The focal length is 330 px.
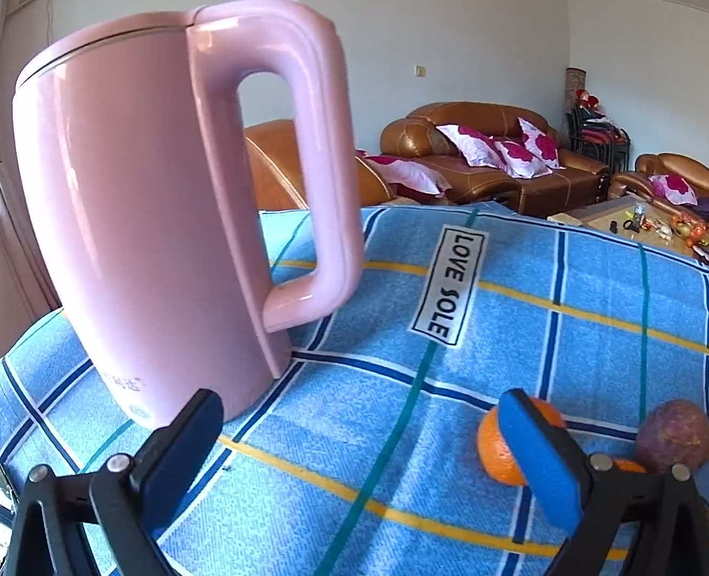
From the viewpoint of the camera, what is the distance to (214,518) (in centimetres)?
12.0

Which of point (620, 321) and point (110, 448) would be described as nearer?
point (110, 448)

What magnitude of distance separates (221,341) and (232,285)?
3.0cm

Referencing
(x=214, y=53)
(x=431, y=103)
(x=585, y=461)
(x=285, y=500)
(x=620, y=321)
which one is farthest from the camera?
(x=431, y=103)

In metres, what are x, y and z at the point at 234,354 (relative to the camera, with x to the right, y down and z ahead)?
(-0.065, 0.035, 0.168)

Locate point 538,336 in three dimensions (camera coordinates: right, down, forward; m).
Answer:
(0.119, 0.031, 0.190)

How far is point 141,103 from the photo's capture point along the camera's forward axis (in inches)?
3.68

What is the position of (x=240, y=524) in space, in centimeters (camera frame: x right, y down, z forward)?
(-5.3, 10.9, 11.8)

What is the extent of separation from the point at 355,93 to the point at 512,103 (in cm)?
175.5

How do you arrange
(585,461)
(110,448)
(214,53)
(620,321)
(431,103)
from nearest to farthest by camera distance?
1. (585,461)
2. (214,53)
3. (110,448)
4. (620,321)
5. (431,103)

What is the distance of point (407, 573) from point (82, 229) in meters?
0.197

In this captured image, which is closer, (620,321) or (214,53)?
(214,53)

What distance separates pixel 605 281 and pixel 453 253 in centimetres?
12.2

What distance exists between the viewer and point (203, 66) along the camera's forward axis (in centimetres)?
10.2

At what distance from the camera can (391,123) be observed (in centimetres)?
220.6

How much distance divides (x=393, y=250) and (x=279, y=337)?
0.353 feet

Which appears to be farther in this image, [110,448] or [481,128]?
[481,128]

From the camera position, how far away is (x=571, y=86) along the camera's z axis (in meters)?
2.872

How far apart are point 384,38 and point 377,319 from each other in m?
2.446

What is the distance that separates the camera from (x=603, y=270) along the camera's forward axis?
200 millimetres

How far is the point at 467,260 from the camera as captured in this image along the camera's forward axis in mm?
231

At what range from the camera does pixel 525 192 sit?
177.9cm

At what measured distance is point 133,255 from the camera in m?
0.117
